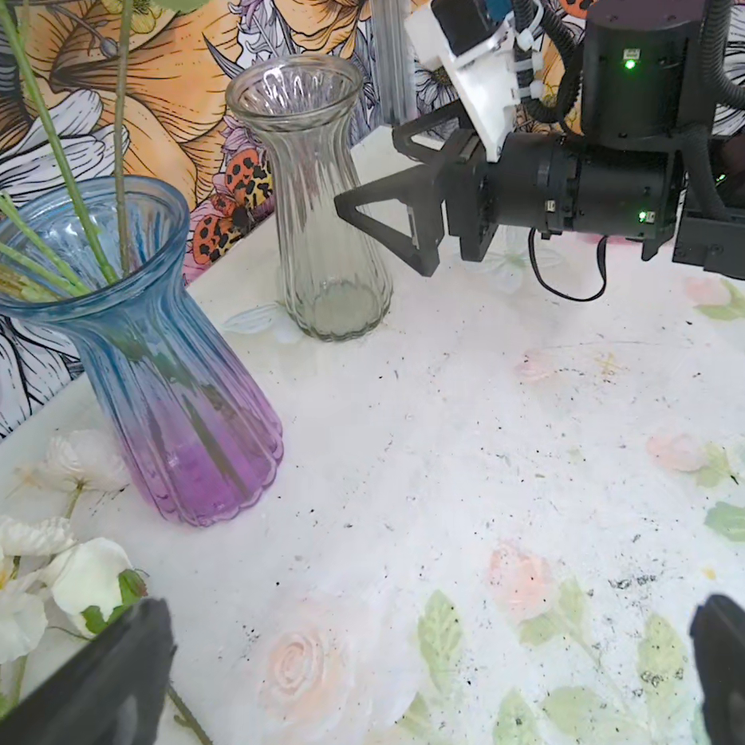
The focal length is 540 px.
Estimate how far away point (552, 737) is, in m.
0.309
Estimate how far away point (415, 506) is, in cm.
40.4
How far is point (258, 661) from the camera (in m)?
0.340
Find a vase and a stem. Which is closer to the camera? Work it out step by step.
Vase: at (290, 98), depth ~ 39.6 cm
Stem: at (184, 713), depth ~ 32.0 cm
Compare the depths: 32.0 < 39.6
Closer to the camera: stem
